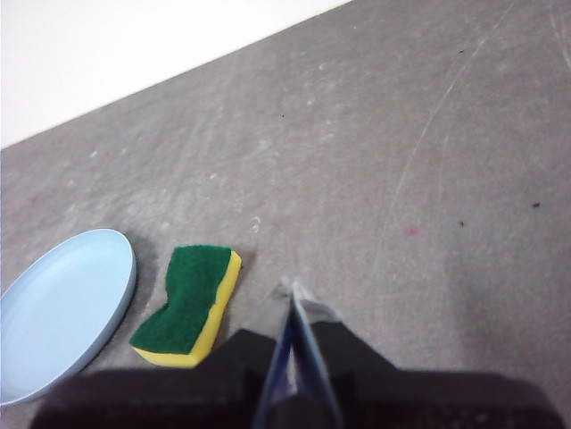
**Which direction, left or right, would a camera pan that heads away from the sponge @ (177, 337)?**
Right.

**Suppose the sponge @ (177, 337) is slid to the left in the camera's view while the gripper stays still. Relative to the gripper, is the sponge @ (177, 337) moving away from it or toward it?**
Away from it.

